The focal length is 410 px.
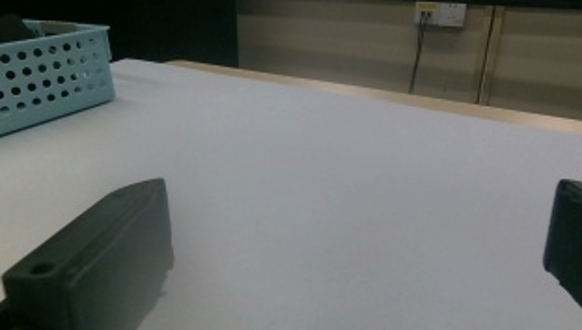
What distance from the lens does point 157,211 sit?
3.32 inches

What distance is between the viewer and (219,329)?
7.72 inches

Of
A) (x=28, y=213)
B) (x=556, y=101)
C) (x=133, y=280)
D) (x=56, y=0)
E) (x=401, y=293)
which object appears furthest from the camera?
(x=556, y=101)

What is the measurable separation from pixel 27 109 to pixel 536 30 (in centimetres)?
141.4

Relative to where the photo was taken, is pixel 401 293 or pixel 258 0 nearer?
pixel 401 293

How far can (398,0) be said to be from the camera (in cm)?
140.3

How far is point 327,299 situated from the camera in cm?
20.7

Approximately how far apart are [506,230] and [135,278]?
0.240m

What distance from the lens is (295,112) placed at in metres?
0.447

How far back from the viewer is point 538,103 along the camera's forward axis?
1360 mm

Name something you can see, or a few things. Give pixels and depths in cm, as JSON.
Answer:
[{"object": "bare white table", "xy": [346, 176], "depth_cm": 31.8}]

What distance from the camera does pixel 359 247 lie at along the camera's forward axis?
24.2cm

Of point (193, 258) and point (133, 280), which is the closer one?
point (133, 280)

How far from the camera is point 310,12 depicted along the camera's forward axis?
5.188 feet

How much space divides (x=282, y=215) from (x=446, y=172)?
0.139 metres

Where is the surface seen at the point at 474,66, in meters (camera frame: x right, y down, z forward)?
(0.651, -0.350, 1.390)

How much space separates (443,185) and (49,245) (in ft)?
0.919

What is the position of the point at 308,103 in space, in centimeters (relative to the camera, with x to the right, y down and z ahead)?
(2.1, -7.1, 47.0)
